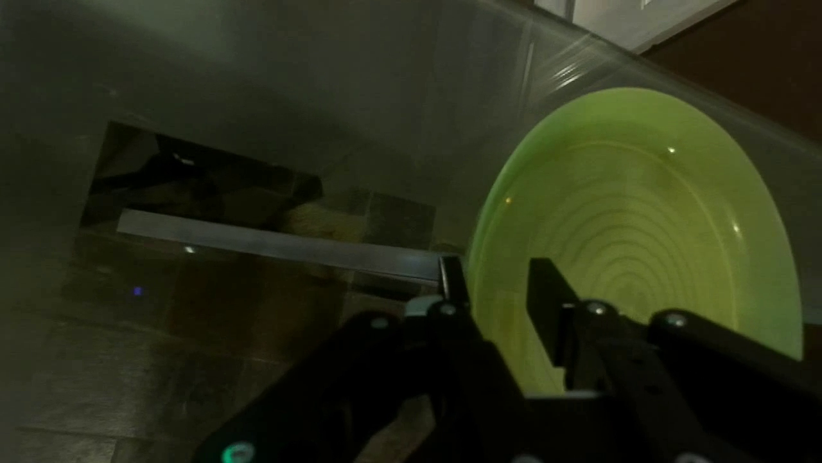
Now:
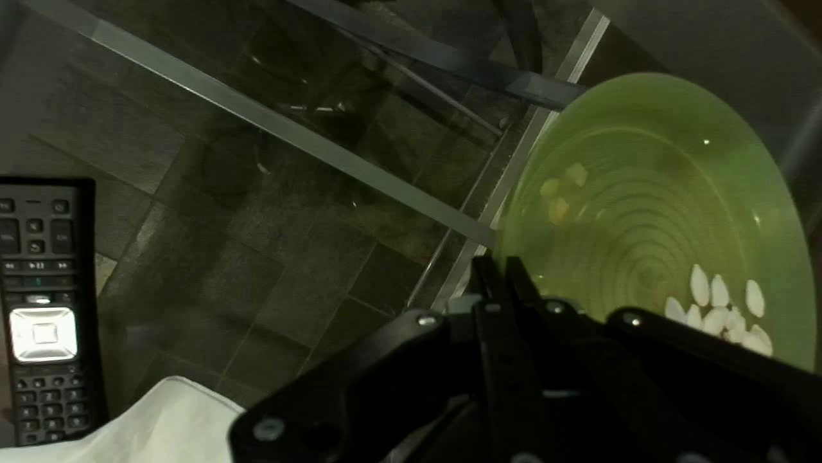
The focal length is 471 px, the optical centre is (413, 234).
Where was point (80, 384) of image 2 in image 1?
out of view
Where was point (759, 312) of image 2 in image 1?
out of view
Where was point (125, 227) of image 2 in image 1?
out of view
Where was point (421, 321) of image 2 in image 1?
on the gripper
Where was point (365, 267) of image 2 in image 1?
out of view
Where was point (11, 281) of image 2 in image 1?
out of view
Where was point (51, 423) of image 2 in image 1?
out of view
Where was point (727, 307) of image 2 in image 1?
out of view
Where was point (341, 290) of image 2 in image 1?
out of view
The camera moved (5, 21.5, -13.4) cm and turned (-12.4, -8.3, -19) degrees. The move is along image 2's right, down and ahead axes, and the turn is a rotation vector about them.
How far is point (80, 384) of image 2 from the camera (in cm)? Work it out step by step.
Match in image 1: out of view, so can't triangulate
Depth by eye ≈ 30.5 cm
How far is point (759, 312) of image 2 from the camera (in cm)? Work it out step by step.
Match in image 1: out of view, so can't triangulate
Depth by eye ≈ 21.1 cm
